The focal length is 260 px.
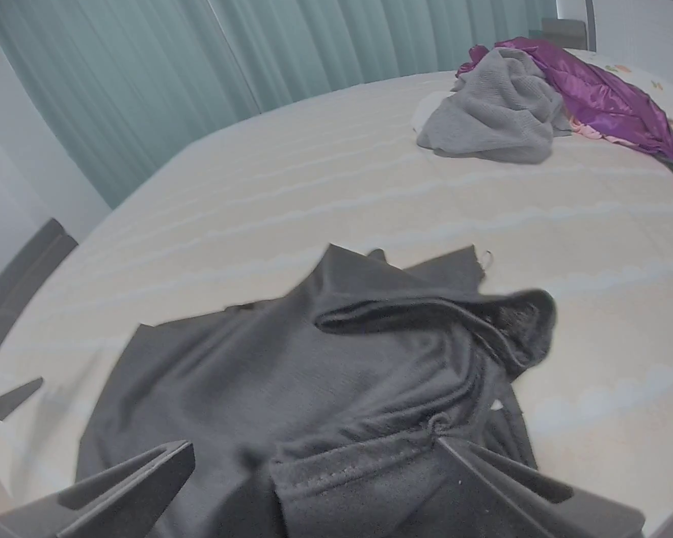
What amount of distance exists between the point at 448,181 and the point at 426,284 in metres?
0.172

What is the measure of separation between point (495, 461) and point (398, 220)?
7.97 inches

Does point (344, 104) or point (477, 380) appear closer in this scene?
point (477, 380)

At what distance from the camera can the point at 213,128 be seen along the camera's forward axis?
4.805 ft

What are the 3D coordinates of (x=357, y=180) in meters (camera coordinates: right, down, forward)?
(0.026, -0.105, 0.314)

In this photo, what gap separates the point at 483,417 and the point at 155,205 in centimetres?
69.3

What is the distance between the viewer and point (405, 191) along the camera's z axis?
27.0 centimetres

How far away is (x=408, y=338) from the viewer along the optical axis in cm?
13.0

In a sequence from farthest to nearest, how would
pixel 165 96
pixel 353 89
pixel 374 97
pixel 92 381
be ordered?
pixel 165 96 → pixel 353 89 → pixel 374 97 → pixel 92 381

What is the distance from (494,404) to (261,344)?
0.424 ft

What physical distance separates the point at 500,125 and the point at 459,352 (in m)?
0.278

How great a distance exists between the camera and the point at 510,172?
0.258 metres

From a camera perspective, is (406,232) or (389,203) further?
(389,203)

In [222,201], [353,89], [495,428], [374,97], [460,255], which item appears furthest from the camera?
[353,89]

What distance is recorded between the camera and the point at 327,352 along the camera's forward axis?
135 mm

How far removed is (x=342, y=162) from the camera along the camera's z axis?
370mm

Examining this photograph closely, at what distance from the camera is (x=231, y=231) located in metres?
0.309

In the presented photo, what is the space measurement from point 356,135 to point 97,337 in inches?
19.59

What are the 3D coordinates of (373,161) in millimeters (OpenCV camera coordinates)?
(50, -142, 345)

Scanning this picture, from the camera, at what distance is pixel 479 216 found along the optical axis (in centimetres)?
21.7

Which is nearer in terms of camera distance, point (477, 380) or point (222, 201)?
point (477, 380)

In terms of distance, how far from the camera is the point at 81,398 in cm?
17.0

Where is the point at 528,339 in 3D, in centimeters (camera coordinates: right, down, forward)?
(10.0, 3.2, 11.8)
